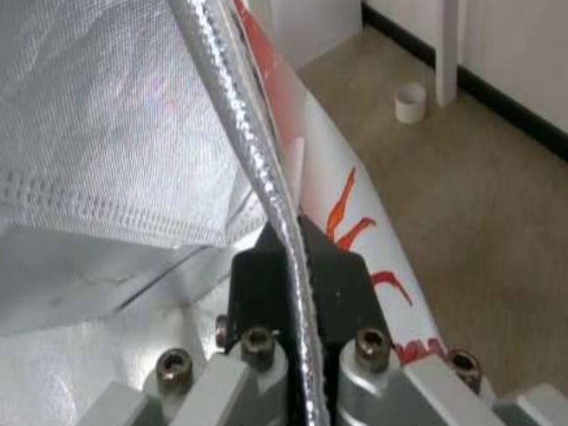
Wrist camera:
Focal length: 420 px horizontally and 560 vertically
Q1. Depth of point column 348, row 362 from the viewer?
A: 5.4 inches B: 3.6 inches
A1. B

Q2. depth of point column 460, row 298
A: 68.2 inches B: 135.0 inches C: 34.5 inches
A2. C

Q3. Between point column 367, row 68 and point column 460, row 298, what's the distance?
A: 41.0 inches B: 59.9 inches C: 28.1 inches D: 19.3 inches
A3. C

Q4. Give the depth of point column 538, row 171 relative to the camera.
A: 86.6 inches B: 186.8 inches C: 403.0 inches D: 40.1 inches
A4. D

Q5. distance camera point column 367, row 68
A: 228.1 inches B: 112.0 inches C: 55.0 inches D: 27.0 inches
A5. C

